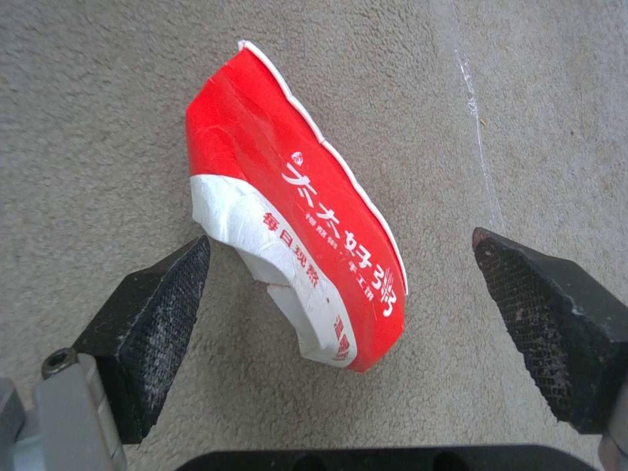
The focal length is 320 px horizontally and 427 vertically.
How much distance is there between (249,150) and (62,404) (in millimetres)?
118

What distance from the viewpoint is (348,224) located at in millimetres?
186

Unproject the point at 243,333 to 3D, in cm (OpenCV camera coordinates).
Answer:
(-4.4, 4.4, 19.5)

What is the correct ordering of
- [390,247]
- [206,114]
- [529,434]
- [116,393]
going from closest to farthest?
[116,393], [206,114], [390,247], [529,434]

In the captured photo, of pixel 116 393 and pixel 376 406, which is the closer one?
pixel 116 393

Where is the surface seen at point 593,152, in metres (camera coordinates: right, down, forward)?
(0.347, -0.079, 0.394)

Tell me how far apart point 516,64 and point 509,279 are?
32.6 cm

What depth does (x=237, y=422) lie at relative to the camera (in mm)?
189

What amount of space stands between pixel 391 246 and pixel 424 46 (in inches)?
6.45

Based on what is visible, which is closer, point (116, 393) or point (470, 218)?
point (116, 393)

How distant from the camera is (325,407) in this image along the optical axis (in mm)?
213

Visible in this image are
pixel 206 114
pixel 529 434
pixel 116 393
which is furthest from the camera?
pixel 529 434

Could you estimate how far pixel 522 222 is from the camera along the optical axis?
0.32 m

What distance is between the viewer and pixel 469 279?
28.2cm

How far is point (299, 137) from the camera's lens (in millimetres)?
193

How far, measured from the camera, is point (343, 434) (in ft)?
0.71

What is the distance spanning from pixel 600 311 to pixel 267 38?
0.22 meters

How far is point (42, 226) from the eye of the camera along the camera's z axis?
16.4 cm

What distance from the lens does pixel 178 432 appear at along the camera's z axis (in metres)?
0.18

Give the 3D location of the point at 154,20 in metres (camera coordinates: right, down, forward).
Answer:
(-0.100, -0.102, 0.198)

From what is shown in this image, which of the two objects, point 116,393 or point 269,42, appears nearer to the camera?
point 116,393

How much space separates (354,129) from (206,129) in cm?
12.6

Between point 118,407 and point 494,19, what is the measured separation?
1.327 ft
